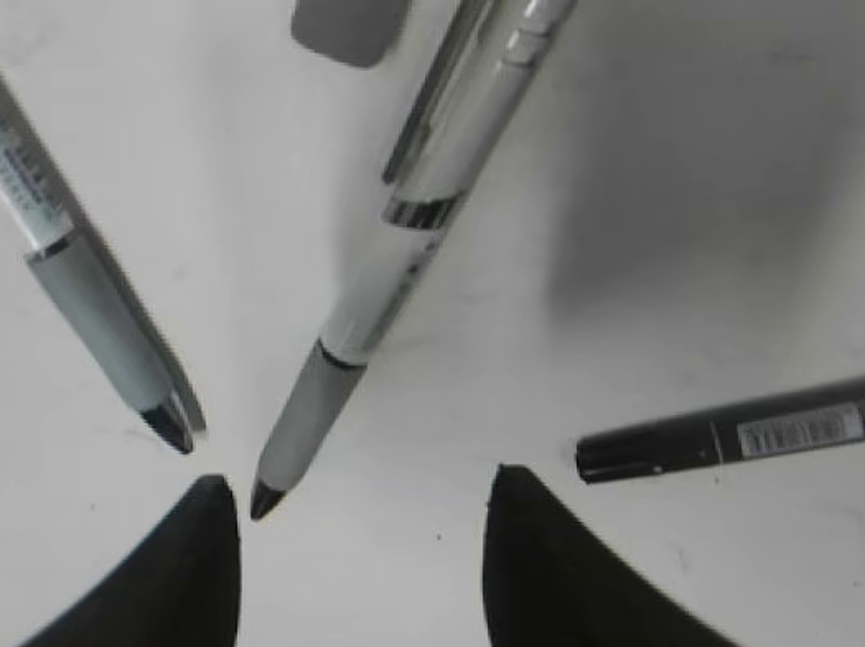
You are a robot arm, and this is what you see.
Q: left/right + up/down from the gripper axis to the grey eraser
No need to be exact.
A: Slide 0 centimetres left and 7 centimetres up.
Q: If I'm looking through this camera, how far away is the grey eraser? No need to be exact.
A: That's 12 centimetres.
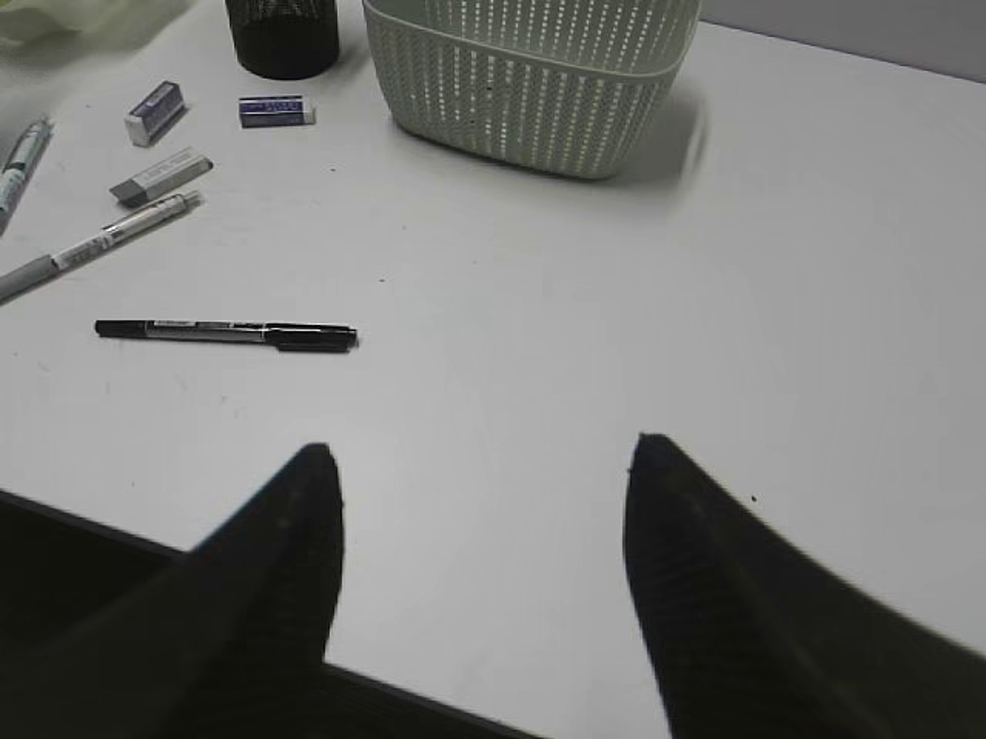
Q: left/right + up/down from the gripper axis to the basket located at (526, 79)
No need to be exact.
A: Slide 3 centimetres right and 3 centimetres up.
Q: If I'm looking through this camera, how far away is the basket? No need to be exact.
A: That's 45 centimetres.
